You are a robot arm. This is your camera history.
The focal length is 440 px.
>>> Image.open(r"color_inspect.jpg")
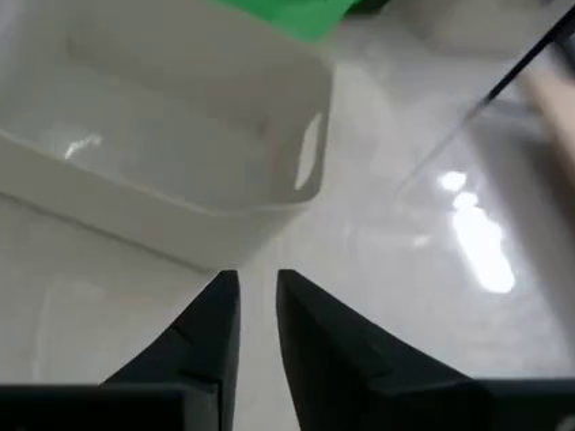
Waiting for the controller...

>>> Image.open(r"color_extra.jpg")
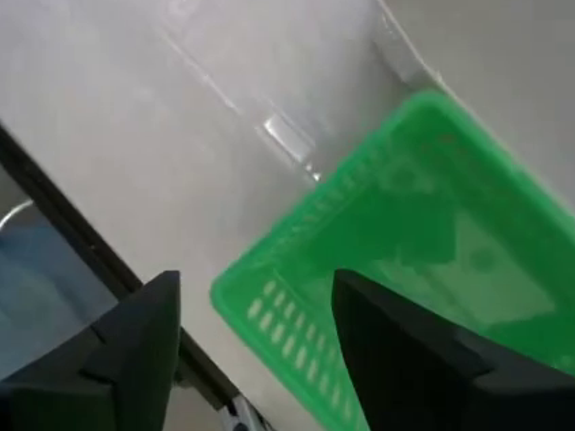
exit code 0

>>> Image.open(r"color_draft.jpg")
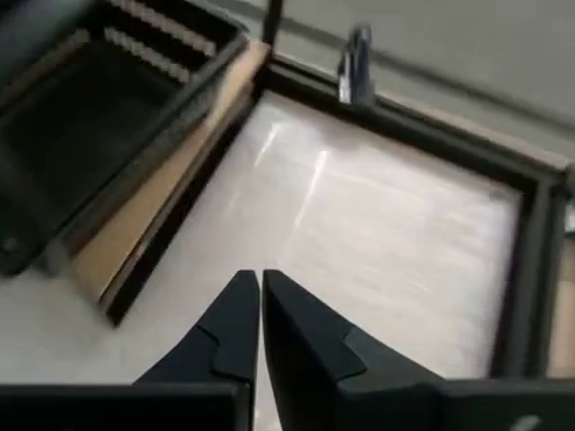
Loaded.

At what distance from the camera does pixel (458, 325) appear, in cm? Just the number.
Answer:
28.5
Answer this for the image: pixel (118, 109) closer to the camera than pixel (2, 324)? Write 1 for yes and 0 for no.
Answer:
0
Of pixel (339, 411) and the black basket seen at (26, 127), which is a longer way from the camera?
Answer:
black basket seen at (26, 127)
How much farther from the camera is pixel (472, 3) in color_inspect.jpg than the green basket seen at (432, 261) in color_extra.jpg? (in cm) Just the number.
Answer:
28.8
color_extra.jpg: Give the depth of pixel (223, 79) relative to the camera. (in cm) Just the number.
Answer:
22.1
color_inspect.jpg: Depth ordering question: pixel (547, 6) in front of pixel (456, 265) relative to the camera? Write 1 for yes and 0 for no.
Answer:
0
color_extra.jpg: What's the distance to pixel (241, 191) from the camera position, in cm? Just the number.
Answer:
22.7
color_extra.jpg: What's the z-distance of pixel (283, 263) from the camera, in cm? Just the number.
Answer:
22.5
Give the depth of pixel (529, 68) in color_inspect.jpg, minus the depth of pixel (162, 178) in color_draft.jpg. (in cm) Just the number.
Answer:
23.7
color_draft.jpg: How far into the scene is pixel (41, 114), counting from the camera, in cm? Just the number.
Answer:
27.5
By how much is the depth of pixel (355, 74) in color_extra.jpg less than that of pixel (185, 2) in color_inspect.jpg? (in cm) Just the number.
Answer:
6.3
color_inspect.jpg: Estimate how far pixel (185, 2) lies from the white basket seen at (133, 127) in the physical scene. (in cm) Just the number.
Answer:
8.8
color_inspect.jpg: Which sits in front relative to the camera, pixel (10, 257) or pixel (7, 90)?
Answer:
pixel (10, 257)
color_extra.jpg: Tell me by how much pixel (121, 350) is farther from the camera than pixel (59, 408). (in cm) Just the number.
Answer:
2.6
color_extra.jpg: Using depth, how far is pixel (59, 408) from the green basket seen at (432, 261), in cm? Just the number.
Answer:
20.2
